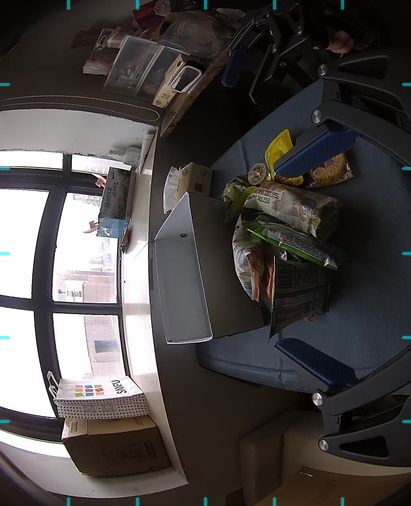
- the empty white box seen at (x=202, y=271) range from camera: 31.8 centimetres
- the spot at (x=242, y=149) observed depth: 43.3 centimetres
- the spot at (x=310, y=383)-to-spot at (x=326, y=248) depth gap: 13.6 centimetres
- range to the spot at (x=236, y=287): 34.6 centimetres
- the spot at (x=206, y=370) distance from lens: 53.2 centimetres
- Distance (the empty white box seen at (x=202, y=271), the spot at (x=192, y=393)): 42.7 centimetres
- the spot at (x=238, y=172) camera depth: 43.9 centimetres
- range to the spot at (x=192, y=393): 48.0 centimetres
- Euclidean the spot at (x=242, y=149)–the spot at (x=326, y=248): 35.0 centimetres
